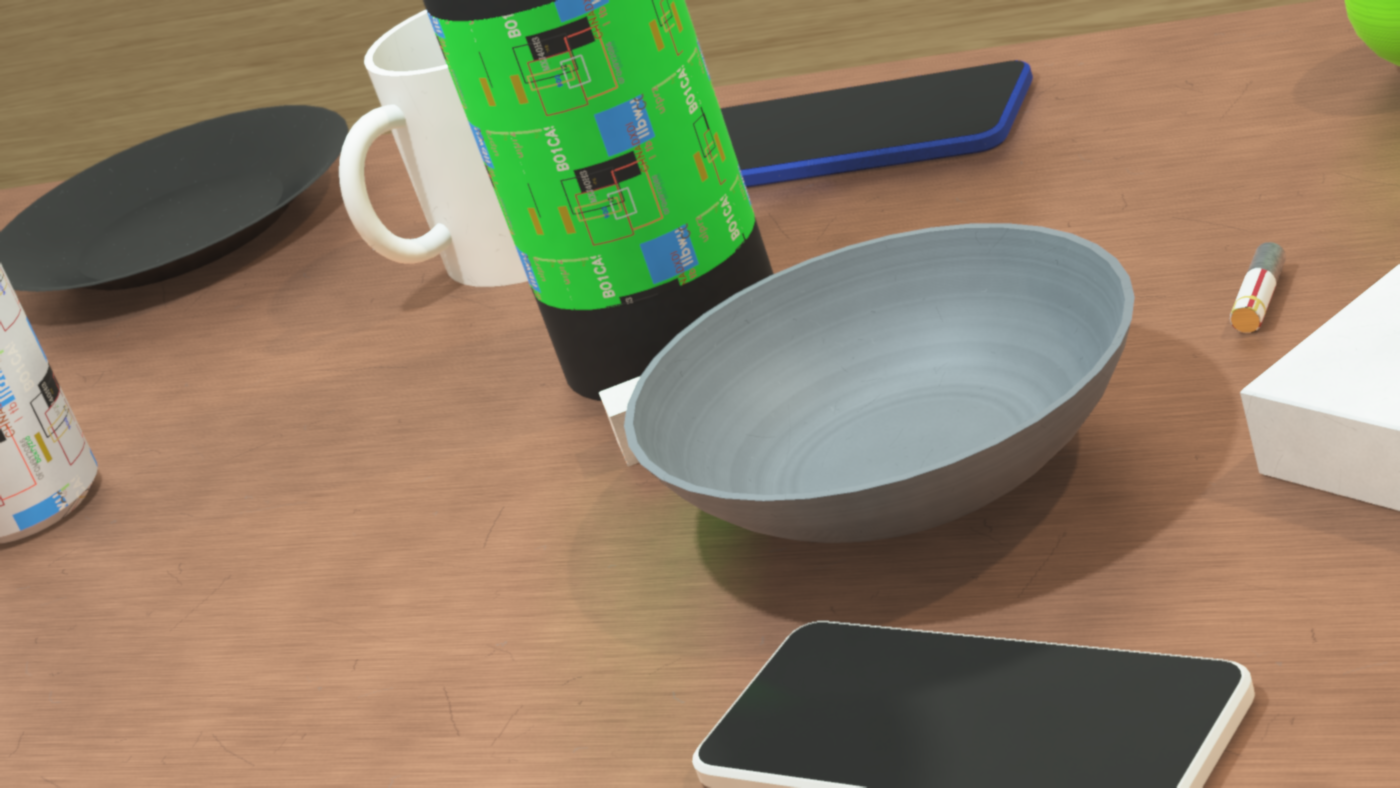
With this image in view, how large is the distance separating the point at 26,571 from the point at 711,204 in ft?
0.979

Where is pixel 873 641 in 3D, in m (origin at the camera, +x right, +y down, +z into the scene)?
(0.050, 0.072, 0.736)

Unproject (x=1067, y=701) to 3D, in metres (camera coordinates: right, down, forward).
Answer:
(0.099, 0.083, 0.683)

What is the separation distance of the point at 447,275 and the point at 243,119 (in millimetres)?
260

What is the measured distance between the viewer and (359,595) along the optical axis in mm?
871

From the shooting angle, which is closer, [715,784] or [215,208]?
[715,784]

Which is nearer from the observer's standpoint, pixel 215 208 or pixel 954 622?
pixel 954 622

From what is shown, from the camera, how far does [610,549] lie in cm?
84.6

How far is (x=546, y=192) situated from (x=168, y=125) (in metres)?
3.546

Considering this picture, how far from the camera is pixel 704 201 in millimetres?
909

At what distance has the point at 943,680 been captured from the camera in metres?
0.709

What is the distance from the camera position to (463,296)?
1.067m

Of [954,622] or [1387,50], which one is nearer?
[954,622]

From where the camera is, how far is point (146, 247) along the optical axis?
1.225 m

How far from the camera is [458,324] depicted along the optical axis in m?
1.043

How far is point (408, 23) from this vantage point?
1085 millimetres

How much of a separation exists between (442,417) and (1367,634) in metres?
0.405
